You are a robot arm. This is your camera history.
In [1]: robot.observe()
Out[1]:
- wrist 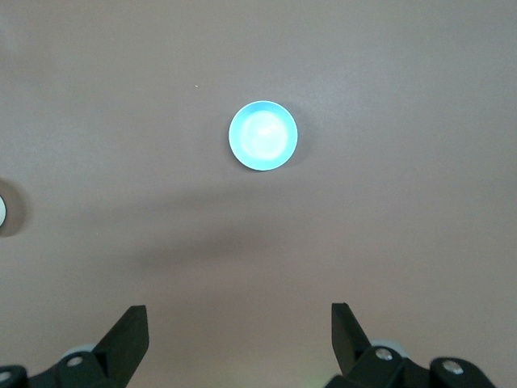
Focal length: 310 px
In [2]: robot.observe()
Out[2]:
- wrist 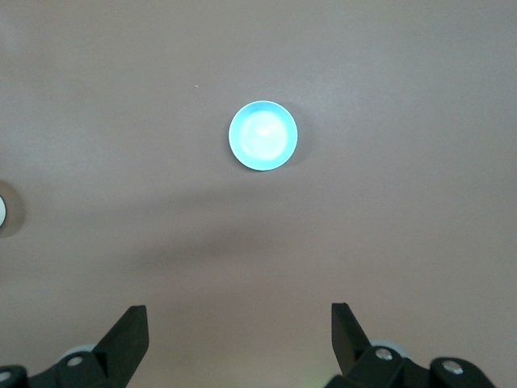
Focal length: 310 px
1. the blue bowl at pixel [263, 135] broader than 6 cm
yes
